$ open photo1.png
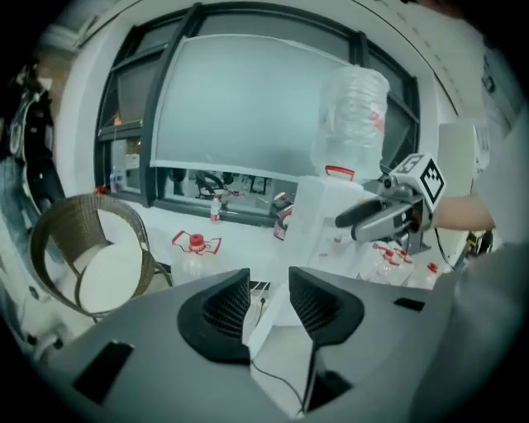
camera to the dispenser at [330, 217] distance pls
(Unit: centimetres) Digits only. 36.5
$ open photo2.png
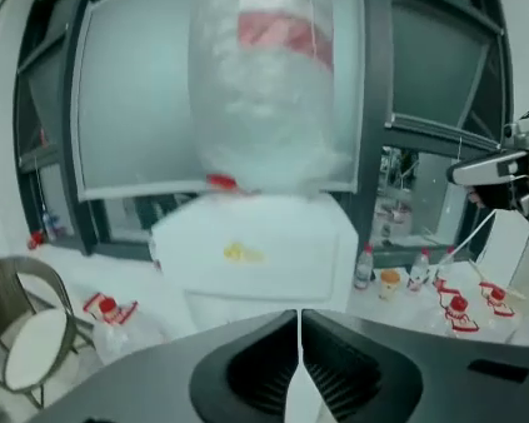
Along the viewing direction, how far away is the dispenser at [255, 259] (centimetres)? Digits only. 26.1
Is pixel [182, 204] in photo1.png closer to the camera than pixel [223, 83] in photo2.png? nope
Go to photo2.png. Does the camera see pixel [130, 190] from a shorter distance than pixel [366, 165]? nope
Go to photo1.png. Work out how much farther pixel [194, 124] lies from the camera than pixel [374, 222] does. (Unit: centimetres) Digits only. 61.3
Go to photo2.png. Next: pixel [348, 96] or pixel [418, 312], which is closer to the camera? pixel [418, 312]
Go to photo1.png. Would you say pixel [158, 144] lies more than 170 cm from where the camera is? nope
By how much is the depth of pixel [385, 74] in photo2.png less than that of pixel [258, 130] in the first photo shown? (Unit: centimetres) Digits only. 22.6
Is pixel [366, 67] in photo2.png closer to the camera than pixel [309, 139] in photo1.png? yep
